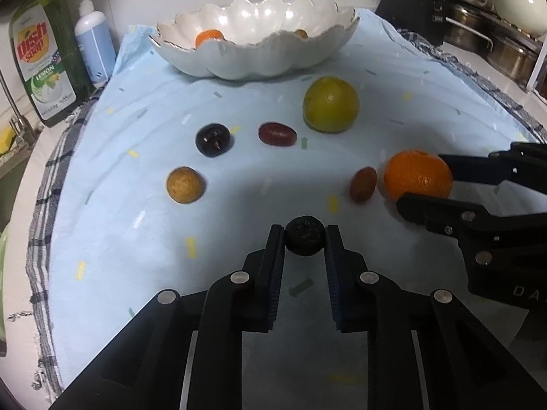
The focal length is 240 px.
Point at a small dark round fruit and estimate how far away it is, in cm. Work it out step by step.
Position in the image: (303, 237)
Endpoints: (304, 216), (304, 256)
Apparent span = 256 − 216 = 40 px
Real span ≈ 2.0 cm
Depth = focal length × real span / apparent span = 240 × 2.0 / 40 = 12.0 cm
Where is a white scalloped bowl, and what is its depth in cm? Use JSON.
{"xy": [261, 46], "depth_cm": 19.9}
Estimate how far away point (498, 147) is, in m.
0.21
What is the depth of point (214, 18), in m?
0.35
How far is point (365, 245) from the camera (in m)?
0.14
